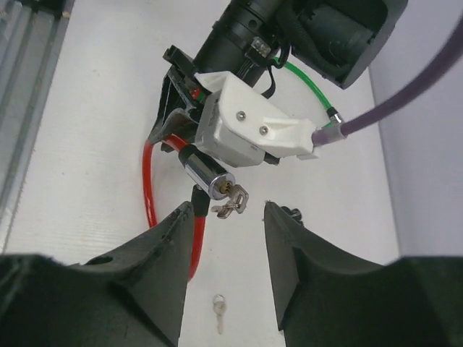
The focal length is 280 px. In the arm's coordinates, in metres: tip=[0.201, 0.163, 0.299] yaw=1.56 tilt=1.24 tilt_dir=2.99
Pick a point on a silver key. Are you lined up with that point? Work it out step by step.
Silver key: pixel (219, 303)
Spot straight below the gripper: (150, 248)
Gap right in the picture ≈ 0.108 m
Gap up in the picture ≈ -0.076 m
Picture right, in the arm's axes = (cos(yaw), sin(yaw)) = (cos(1.56), sin(1.56)) = (0.011, 1.000)
Picture up, in the arm's axes = (-sin(yaw), cos(yaw)) = (-1.000, 0.011)
Move = gap right × picture right + gap up × picture up = 0.108 × (0.011, 1.000) + (-0.076) × (-1.000, 0.011) = (0.077, 0.107) m
Goal = tip + move = (0.201, 0.163) + (0.077, 0.107) = (0.278, 0.270) m
Distance to move = √(0.077² + 0.107²) = 0.132 m
Lined up (within 0.02 m)? 0.132 ≥ 0.02, so no
